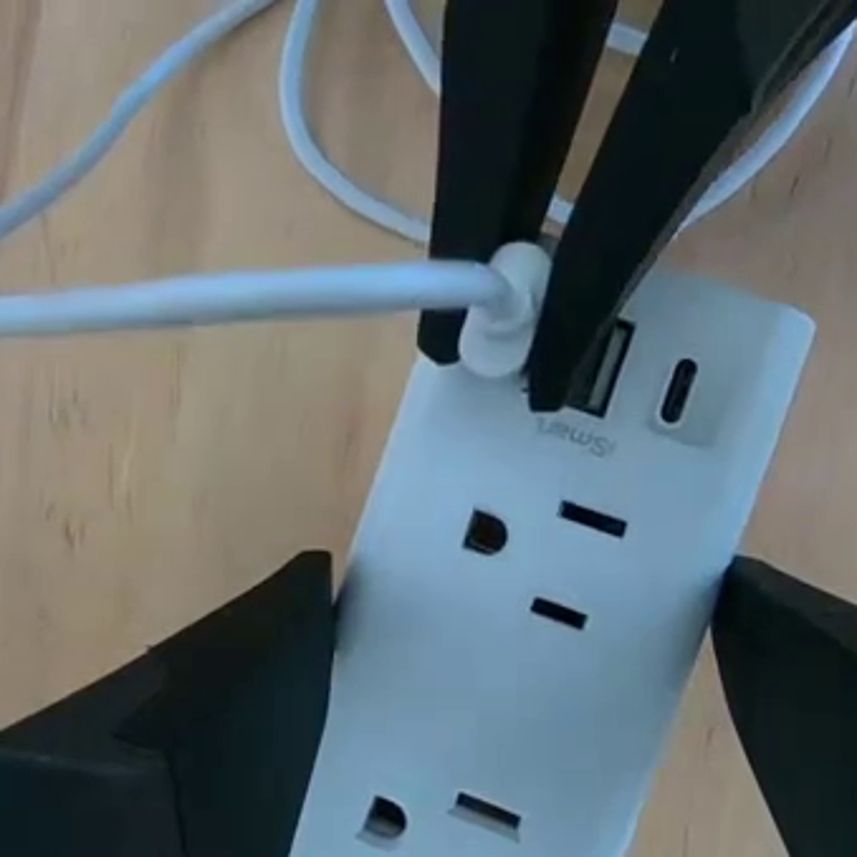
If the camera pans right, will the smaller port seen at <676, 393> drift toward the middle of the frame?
yes
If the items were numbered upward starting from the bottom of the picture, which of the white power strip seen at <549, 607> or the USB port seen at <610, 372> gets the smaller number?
the white power strip
